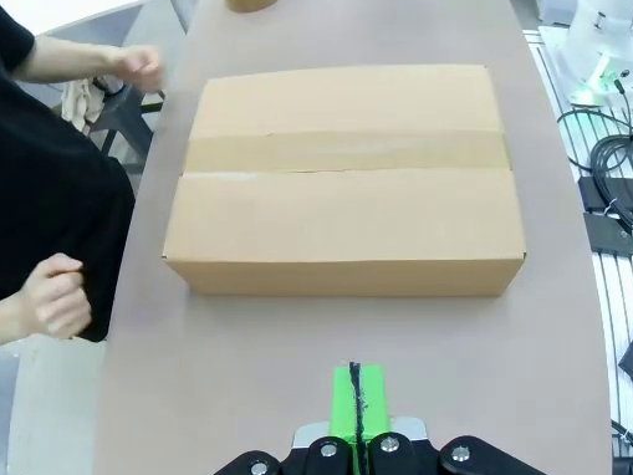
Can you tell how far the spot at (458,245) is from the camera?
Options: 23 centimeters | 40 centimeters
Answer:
40 centimeters
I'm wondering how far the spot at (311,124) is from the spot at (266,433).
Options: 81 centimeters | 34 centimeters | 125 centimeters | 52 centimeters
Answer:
34 centimeters
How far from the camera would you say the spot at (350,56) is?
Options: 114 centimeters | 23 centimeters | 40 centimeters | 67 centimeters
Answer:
67 centimeters
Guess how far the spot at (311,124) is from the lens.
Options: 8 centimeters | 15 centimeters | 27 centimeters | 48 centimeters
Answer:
48 centimeters
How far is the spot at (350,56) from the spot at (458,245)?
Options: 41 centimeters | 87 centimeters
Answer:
41 centimeters
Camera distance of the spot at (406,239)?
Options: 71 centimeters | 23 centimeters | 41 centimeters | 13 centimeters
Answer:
41 centimeters
